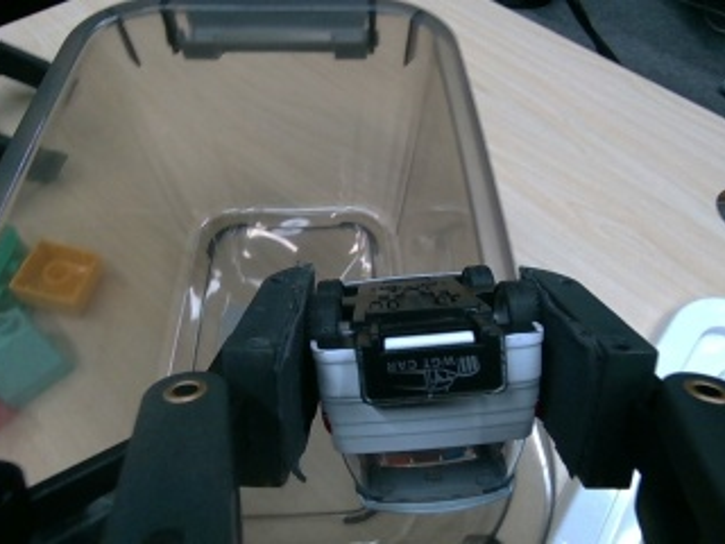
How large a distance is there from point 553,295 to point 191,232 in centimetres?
26.9

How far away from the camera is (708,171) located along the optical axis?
0.352 metres

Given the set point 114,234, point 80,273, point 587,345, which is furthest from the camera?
point 114,234

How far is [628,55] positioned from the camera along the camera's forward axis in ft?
4.790

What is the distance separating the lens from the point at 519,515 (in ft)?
0.342

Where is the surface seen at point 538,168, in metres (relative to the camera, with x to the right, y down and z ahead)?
(0.126, -0.074, 0.349)

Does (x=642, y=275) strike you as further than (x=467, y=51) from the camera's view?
No

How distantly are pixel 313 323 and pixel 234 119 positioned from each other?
8.30 inches

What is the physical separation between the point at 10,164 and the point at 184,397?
148 mm

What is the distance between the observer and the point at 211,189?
0.310 m

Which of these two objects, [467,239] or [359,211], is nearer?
[467,239]

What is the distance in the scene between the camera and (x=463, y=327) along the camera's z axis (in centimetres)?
7.9

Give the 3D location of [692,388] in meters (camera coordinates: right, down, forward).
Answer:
(0.045, 0.016, 0.066)

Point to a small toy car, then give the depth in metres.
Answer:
[424, 363], 0.078 metres

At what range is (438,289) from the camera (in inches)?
3.62

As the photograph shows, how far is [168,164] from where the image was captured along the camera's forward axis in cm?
27.5

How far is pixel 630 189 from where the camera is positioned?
340 millimetres

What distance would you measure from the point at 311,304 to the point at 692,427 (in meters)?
0.060
